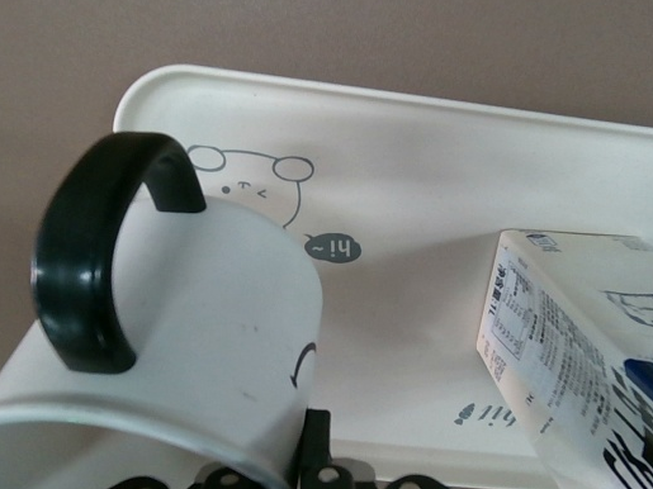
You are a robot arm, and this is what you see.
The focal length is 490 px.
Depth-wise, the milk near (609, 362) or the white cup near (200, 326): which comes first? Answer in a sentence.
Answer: Comparing how far the milk near (609, 362) and the white cup near (200, 326) are from the camera, the nearer is the white cup.
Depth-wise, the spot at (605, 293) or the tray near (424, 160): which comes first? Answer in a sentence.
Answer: Comparing how far the spot at (605, 293) and the tray near (424, 160) are from the camera, the nearer is the spot at (605, 293).
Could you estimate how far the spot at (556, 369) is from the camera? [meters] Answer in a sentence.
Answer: Seen from the camera, the spot at (556, 369) lies at a depth of 0.197 m.
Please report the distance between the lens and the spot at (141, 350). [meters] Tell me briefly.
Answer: The depth of the spot at (141, 350) is 0.109 m.
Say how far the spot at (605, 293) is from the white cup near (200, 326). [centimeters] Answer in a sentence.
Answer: A string stretched from the spot at (605, 293) to the white cup near (200, 326) would measure 15.3 cm.
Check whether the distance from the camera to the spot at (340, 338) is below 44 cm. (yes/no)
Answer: Yes.
